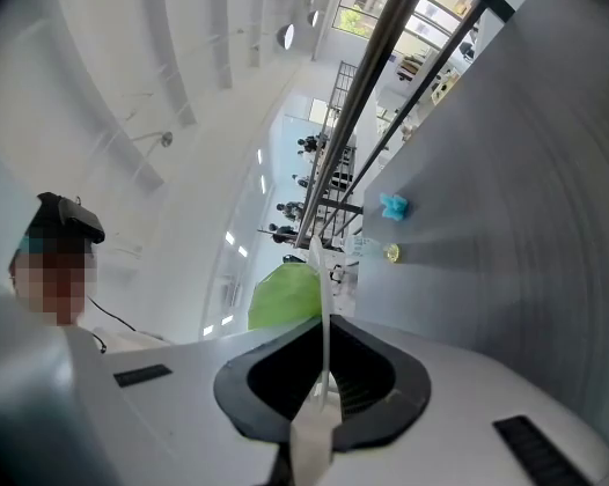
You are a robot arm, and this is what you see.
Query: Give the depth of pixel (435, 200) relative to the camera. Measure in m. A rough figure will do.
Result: About 0.3 m
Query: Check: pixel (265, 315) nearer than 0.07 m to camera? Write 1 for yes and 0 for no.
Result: 0
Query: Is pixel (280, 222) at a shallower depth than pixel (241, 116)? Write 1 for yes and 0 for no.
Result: 0
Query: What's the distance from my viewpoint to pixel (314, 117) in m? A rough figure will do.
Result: About 4.2 m
